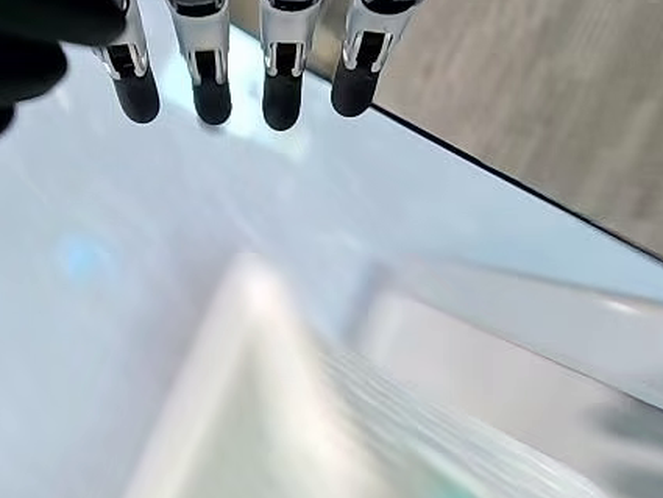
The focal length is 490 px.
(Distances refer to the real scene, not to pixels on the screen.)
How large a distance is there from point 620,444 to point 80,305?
39.5cm

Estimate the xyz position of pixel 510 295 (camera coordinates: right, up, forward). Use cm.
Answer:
(9.3, -2.5, 28.2)

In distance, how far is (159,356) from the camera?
0.433 metres

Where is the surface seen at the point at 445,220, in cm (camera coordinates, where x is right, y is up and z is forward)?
(10.5, 2.7, 49.6)

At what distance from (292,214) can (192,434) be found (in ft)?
0.731

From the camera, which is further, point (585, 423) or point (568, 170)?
point (568, 170)

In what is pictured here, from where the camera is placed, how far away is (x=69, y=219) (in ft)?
1.371

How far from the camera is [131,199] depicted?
1.423 ft

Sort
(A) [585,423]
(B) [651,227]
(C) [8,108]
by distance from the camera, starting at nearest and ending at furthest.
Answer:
(C) [8,108] → (A) [585,423] → (B) [651,227]

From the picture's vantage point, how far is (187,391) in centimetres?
43.6

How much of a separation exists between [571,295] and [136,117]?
207 mm

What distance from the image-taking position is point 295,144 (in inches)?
18.38

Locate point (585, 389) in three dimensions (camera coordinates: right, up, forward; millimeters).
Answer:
(104, -59, 228)

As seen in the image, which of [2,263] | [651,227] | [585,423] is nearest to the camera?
[585,423]

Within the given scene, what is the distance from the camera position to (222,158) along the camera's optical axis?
0.452 m

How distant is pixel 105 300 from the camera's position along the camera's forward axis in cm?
42.4

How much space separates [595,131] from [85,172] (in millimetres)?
1161

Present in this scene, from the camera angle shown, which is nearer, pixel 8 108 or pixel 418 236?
pixel 8 108

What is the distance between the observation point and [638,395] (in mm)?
210

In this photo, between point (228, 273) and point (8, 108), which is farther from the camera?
point (228, 273)

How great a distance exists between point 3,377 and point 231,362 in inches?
8.02

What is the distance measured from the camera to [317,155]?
470 mm

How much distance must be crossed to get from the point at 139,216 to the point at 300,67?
0.338 metres
